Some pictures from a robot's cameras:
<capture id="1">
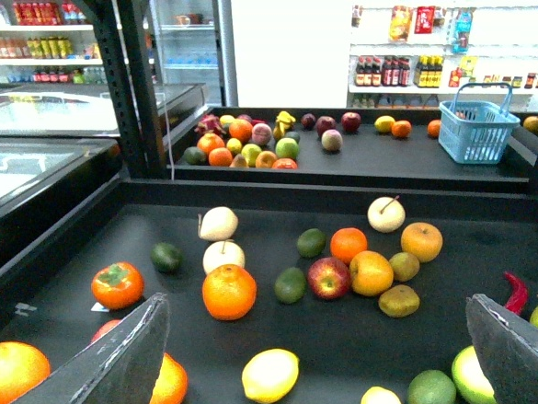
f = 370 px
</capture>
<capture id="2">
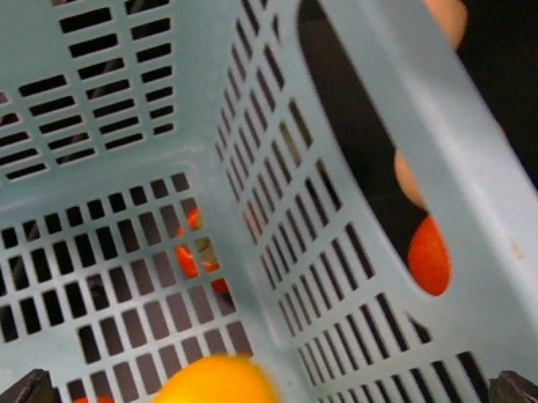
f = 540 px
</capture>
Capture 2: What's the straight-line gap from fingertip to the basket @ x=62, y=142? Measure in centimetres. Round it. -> 25 cm
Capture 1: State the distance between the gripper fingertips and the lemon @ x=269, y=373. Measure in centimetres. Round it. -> 44 cm
